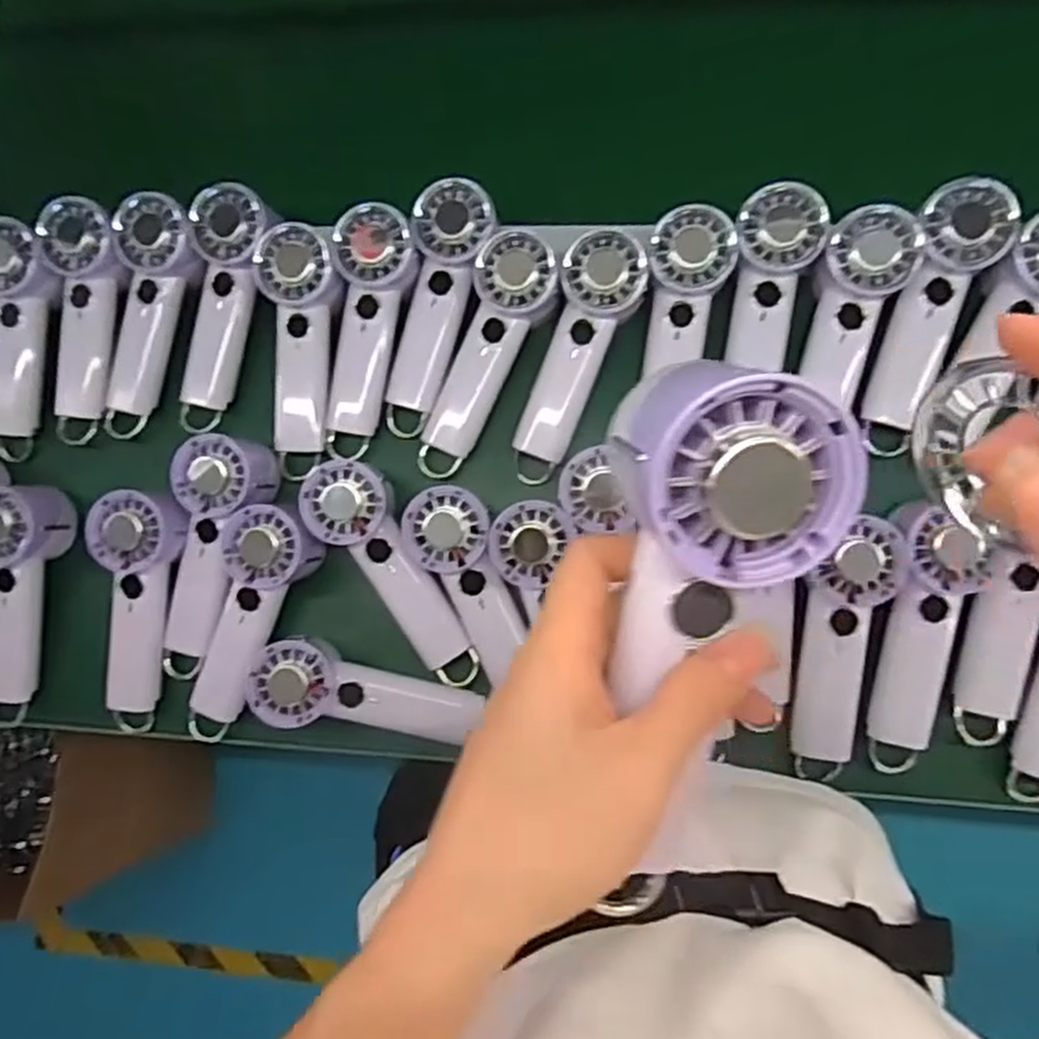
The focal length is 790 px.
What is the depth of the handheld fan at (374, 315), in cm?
63.2
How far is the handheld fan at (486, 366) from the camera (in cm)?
61.8
